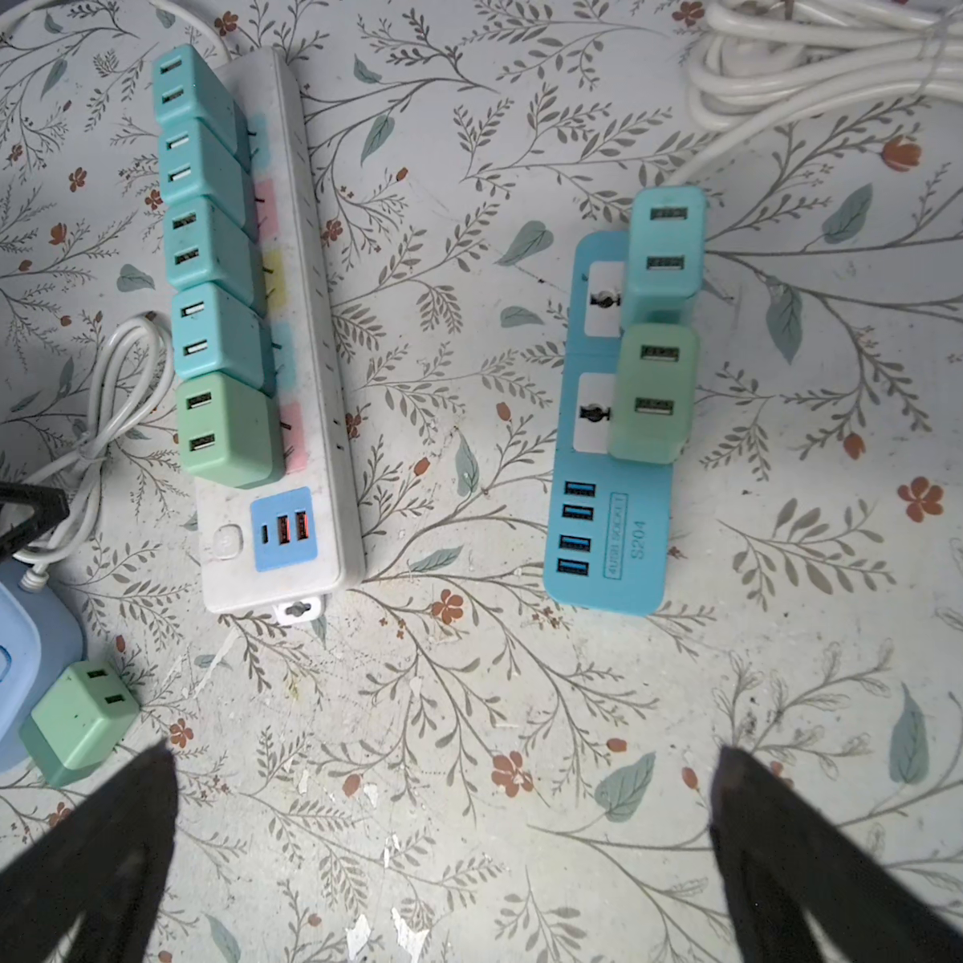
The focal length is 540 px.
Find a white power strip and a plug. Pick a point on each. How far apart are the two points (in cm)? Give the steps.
White power strip: pixel (289, 590), depth ≈ 26.0 cm
Plug: pixel (658, 349), depth ≈ 19.1 cm
Difference in the image plane ≈ 17.7 cm
Depth difference = 26.0 − 19.1 = 6.9 cm
Total distance = √(difference in the image plane² + depth difference²) = √(17.7² + 6.9²) = 19.0 cm
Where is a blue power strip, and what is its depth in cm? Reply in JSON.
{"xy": [610, 503], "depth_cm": 22.9}
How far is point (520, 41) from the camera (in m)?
0.313
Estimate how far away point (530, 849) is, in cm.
24.2
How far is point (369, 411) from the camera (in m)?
0.299
